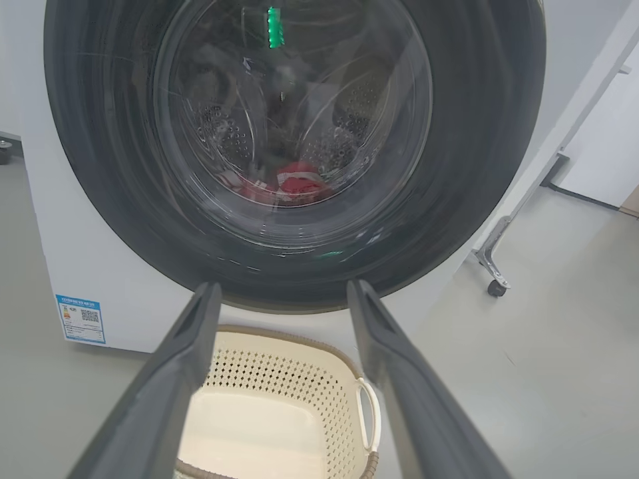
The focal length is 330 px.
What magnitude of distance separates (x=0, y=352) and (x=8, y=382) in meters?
0.05

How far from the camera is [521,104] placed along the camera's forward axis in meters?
0.33

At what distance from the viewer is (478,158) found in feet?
1.21

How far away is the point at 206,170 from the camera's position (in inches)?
15.56

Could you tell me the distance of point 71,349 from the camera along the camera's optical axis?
1.508 feet

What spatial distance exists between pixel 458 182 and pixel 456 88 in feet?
0.32

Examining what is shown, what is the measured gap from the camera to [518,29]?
30.2 cm

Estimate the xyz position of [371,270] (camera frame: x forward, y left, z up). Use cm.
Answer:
(42.8, -6.6, -4.0)

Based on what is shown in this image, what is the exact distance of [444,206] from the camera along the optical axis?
0.40m

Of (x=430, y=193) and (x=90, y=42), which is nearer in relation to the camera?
(x=90, y=42)

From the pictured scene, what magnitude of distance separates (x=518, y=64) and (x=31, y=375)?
697 mm

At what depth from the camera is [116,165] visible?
0.34 m

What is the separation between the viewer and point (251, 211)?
432mm

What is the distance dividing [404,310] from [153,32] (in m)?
0.49

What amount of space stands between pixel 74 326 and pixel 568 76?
29.45 inches

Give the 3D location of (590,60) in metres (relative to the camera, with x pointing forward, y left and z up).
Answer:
(0.358, -0.277, 0.183)

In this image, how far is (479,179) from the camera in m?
0.38

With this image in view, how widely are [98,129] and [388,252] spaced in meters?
0.36

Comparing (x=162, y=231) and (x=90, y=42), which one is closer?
(x=90, y=42)

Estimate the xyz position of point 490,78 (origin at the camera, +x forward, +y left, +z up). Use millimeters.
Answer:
(332, -162, 153)

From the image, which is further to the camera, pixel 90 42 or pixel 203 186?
pixel 203 186
